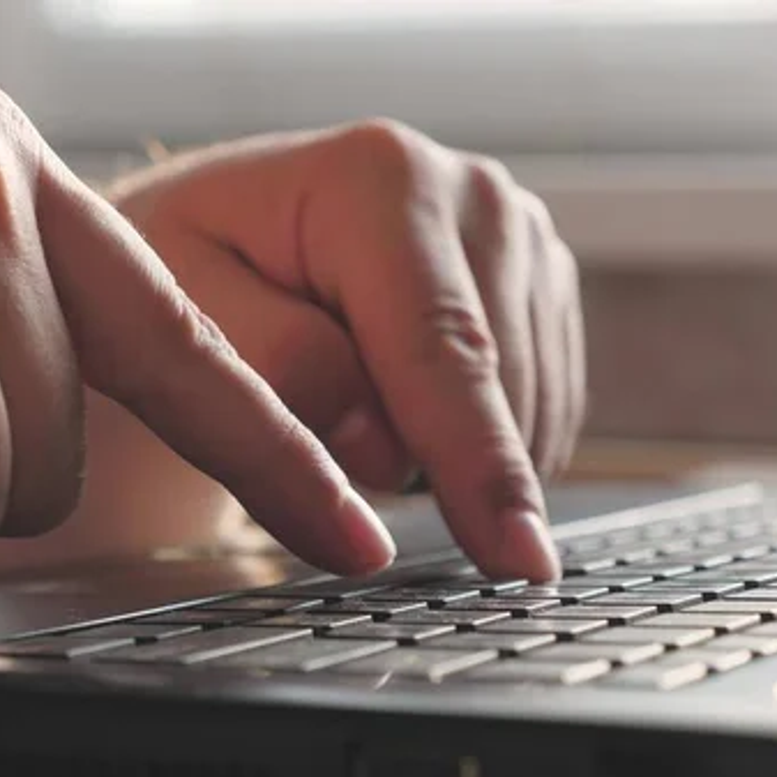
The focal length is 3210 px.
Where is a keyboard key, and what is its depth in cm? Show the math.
Pixel: (201, 646)
Edge pixels: (95, 660), (310, 632)
Apparent size = sqrt((310 - 95)^2 + (660 - 632)^2) = 217 px
Real size: about 3.3 cm
Depth = focal length * real size / apparent size = 3210 * 3.3 / 217 = 48.8 cm
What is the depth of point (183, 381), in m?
0.59
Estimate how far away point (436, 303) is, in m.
0.73
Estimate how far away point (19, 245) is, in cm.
56.0
